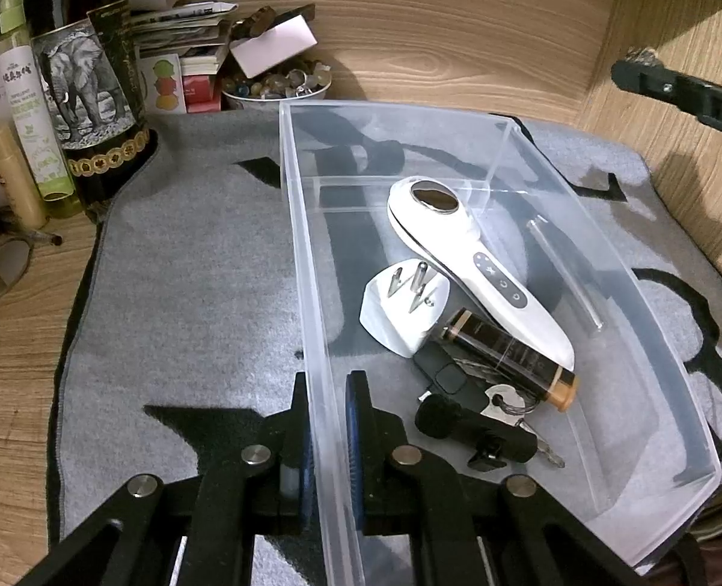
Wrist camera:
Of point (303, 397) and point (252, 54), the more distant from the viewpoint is point (252, 54).
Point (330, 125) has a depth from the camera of 20.9 cm.
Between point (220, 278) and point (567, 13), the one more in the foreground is point (220, 278).
